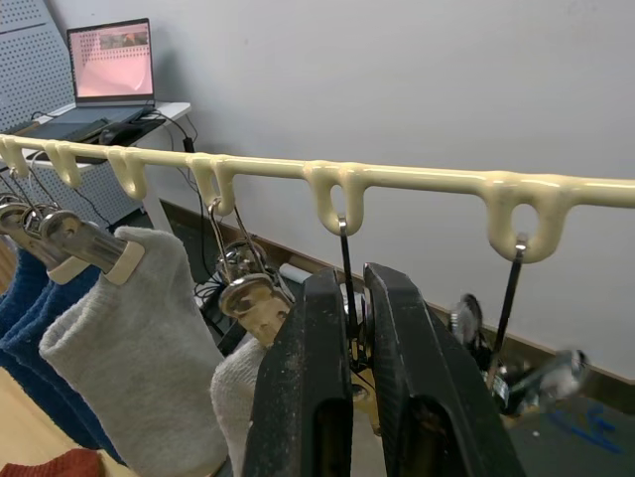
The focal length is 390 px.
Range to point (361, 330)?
Approximately 3.6 inches.
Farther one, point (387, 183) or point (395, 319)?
I'd go with point (387, 183).
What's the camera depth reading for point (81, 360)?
7.7 inches from the camera.
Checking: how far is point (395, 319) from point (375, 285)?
About 0.6 inches apart.
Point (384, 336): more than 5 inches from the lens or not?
No.
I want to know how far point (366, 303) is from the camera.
3.6 inches or so.
